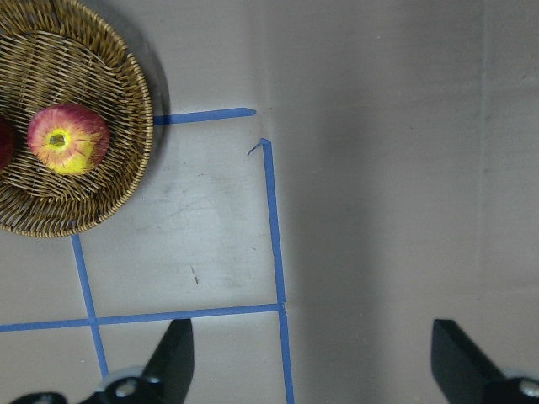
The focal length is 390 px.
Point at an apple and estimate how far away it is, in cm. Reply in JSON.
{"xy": [68, 136], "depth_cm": 36.4}
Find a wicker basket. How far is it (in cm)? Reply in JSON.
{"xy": [62, 55], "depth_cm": 40.8}
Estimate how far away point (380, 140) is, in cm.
43.1
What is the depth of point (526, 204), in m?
0.450
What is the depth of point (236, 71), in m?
0.415
